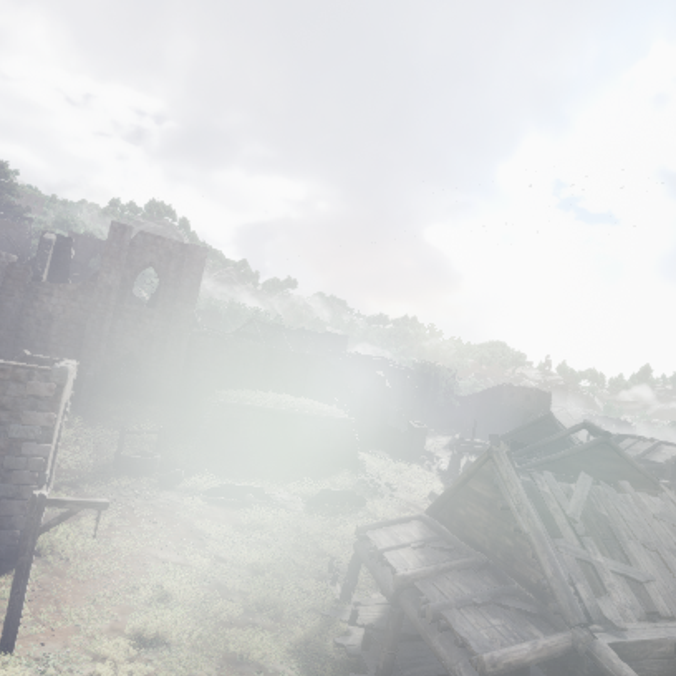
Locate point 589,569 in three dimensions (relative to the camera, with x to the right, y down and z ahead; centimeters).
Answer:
(610, 564, 1200)

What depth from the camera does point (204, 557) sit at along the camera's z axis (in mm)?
19550

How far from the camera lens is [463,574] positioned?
1388 cm

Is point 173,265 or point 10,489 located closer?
point 10,489

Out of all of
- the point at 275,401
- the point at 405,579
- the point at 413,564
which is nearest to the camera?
the point at 405,579

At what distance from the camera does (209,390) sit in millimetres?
38422

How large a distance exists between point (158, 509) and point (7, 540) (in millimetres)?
7253

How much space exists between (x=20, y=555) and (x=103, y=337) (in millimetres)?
25161

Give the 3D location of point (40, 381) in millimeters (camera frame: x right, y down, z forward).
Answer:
(-8328, 1321, 16339)

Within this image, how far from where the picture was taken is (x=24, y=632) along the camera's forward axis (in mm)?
13337

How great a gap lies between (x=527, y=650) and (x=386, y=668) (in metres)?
4.89

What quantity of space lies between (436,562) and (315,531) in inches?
387

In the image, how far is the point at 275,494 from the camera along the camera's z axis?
26323 mm

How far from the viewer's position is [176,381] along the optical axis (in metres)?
37.3

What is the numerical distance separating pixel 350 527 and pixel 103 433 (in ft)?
47.2

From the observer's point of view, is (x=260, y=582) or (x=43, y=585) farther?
(x=260, y=582)

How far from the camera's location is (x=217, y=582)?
18051 millimetres

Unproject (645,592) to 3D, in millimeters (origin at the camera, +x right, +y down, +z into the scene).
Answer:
(7411, 6163, 11732)

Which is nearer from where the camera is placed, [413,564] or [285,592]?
[413,564]

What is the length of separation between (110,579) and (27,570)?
4.88 m

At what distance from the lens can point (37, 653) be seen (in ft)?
41.4

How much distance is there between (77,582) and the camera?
1615 cm

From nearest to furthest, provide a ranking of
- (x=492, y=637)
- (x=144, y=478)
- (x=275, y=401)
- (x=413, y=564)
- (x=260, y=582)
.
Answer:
(x=492, y=637) → (x=413, y=564) → (x=260, y=582) → (x=144, y=478) → (x=275, y=401)
